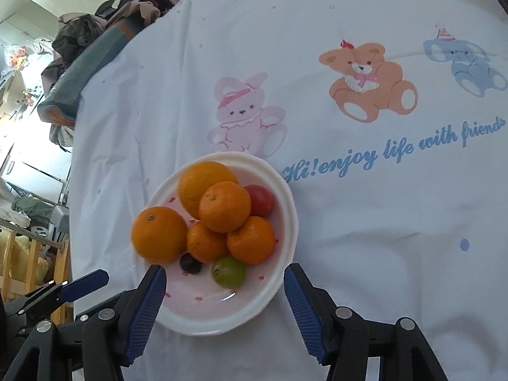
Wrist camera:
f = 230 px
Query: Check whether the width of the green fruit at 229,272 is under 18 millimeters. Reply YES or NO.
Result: NO
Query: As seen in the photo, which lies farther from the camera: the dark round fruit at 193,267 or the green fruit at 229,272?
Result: the dark round fruit
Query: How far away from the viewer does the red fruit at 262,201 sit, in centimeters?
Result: approximately 20.7 centimeters
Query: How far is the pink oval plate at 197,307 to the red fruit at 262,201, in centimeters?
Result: approximately 12.4 centimeters
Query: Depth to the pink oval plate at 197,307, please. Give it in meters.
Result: approximately 0.218 meters
